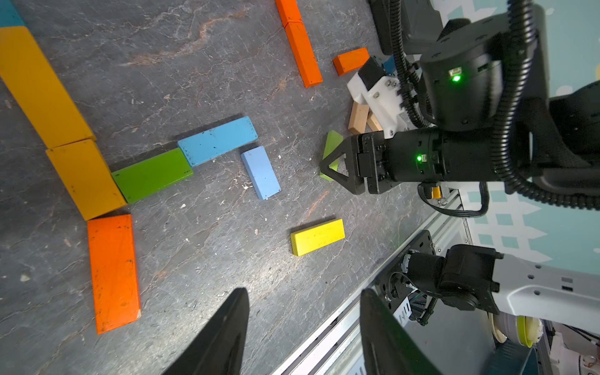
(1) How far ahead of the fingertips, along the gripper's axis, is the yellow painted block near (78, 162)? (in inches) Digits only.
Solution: 4.0
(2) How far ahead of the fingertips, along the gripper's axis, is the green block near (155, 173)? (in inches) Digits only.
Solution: 4.8
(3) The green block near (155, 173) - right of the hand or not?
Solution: no
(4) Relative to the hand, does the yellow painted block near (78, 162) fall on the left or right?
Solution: left
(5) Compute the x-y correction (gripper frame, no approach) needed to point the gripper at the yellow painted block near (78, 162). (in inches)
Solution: left: 7.4, up: 0.9
